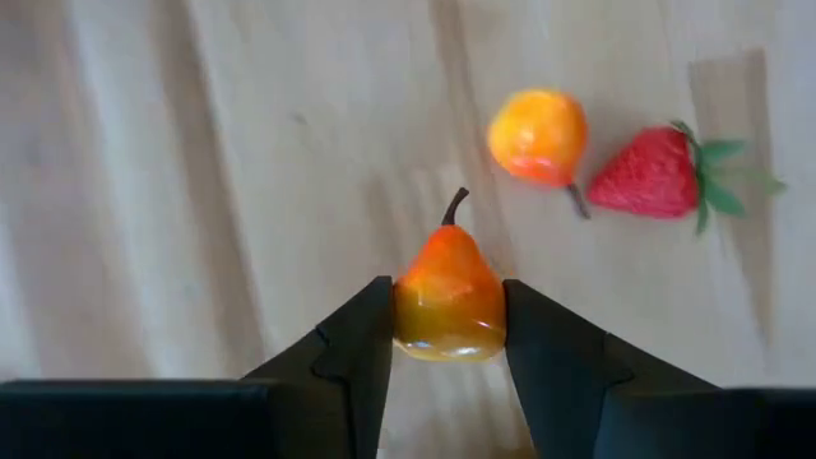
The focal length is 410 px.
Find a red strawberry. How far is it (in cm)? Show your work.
Location: (644, 185)
Edge pixels: (643, 130), (643, 214)
Size in the image = 214 - 130 = 84 px
Actual size ≈ 2.9 cm
Distance from the camera = focal length × actual size / size in the image = 410 × 2.9 / 84 = 14.2 cm
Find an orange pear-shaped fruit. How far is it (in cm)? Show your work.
Location: (449, 292)
Edge pixels: (401, 276), (494, 274)
Size in the image = √((494 - 401)² + (276 - 274)²) = 93 px
Actual size ≈ 2.3 cm
Distance from the camera = focal length × actual size / size in the image = 410 × 2.3 / 93 = 10.1 cm
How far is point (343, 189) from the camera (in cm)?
15.6
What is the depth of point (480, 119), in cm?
15.6
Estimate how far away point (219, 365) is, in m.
0.156
